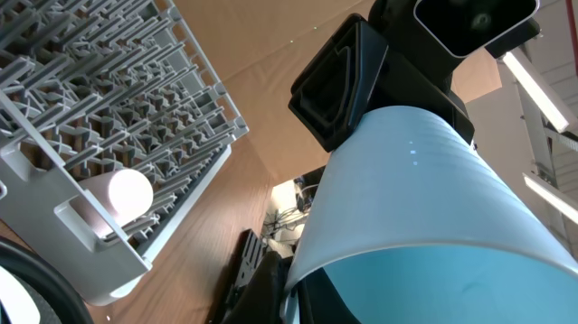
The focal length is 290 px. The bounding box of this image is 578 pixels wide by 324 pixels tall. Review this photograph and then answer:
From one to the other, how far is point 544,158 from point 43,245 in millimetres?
3943

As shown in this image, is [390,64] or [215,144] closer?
[390,64]

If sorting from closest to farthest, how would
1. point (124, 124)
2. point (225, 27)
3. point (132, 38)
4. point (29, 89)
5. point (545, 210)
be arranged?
point (29, 89) → point (124, 124) → point (132, 38) → point (225, 27) → point (545, 210)

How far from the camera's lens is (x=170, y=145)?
0.567 metres

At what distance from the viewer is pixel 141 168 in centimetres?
48.0

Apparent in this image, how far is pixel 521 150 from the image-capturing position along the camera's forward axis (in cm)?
297.8

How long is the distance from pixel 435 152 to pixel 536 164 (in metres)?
3.891

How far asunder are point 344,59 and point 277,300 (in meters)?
0.117

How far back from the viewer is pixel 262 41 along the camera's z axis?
86.7cm

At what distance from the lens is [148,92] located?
0.583 meters

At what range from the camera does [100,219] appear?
311mm

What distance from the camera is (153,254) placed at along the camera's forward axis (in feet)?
1.374

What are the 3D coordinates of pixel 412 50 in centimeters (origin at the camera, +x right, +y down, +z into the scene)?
(7.4, -6.7, 17.4)

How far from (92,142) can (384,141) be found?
456mm

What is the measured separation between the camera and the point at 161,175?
0.521 m

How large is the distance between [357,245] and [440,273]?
0.230 feet

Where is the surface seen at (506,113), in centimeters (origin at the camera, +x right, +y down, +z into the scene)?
(212.4, -47.6, 282.0)

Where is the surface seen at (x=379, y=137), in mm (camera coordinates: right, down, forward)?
(32, -9, 105)

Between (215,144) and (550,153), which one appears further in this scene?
(550,153)

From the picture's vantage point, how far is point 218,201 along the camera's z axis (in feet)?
2.250

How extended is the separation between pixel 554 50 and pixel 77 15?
350.7 cm

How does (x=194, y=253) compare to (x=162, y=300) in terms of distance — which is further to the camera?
(x=194, y=253)

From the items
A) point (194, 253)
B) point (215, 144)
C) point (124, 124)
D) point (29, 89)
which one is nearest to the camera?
point (29, 89)
